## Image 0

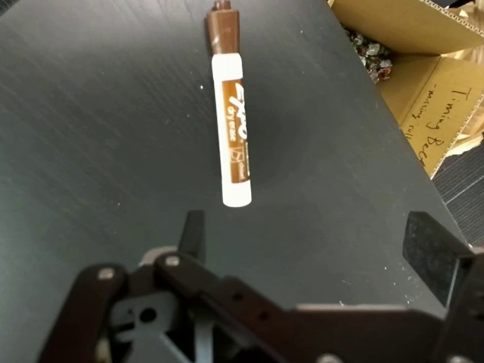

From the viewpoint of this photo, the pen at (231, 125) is 22 centimeters away.
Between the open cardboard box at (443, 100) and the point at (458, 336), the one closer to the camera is the point at (458, 336).
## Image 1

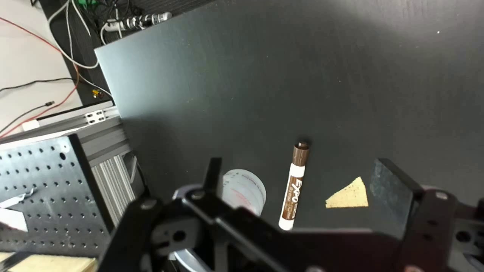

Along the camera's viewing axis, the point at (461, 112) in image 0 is 54 centimeters out.
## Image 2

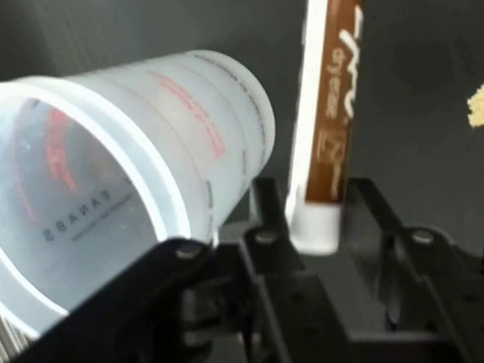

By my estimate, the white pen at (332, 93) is 16 centimeters from the camera.
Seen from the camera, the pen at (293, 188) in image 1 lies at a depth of 34 centimeters.
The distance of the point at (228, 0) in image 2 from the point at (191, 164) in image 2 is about 10 centimeters.
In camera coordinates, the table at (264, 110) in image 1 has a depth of 33 centimeters.
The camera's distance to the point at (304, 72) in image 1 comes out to 30 centimeters.
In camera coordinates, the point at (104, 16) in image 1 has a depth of 125 centimeters.
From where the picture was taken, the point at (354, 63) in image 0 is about 24 centimeters away.
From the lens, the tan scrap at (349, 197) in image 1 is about 33 centimeters away.
